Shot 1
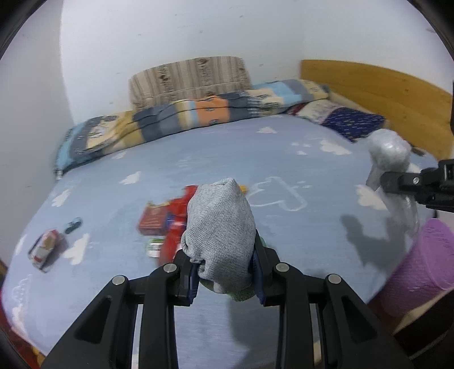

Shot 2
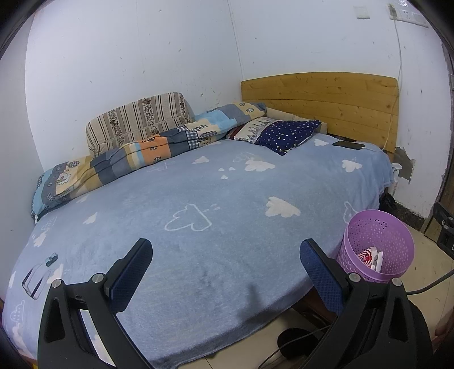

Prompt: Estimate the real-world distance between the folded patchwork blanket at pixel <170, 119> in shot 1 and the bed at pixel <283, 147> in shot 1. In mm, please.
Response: 574

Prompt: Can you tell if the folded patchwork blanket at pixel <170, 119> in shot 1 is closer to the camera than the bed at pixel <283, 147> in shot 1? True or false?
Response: false

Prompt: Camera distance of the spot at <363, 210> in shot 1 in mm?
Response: 289

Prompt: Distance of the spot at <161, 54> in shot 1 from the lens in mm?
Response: 850

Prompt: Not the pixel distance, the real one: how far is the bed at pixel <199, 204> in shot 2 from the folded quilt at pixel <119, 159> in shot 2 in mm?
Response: 669

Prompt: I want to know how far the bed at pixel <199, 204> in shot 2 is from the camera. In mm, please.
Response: 516

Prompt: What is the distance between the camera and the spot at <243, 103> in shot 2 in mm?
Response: 1145

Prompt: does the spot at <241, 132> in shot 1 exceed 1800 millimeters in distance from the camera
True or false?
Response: false

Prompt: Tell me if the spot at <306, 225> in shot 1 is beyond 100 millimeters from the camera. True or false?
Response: true

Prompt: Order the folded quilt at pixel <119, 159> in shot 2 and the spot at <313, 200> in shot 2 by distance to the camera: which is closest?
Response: spot at <313, 200> in shot 2

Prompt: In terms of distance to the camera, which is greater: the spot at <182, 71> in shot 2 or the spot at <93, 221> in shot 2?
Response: spot at <182, 71> in shot 2

